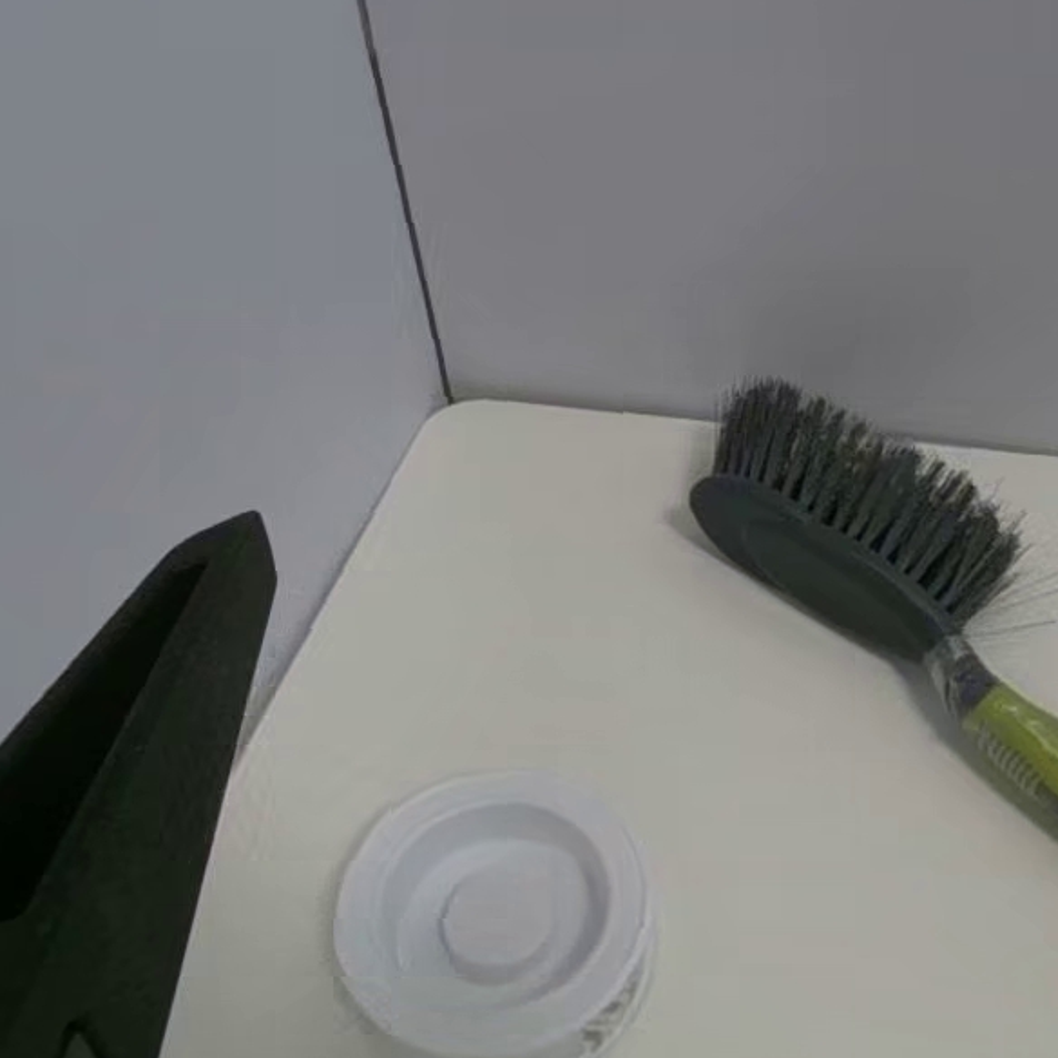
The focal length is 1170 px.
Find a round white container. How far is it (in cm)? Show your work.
Pixel: (490, 908)
Endpoints: (334, 929), (653, 929)
Apparent span = 653 - 334 = 319 px
Real span ≈ 10.5 cm
Distance = focal length × real span / apparent span = 1170 × 10.5 / 319 = 38.5 cm
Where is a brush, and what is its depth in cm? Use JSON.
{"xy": [861, 528], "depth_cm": 48.2}
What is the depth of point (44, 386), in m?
0.35
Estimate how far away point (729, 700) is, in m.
0.48
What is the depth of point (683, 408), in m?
0.61
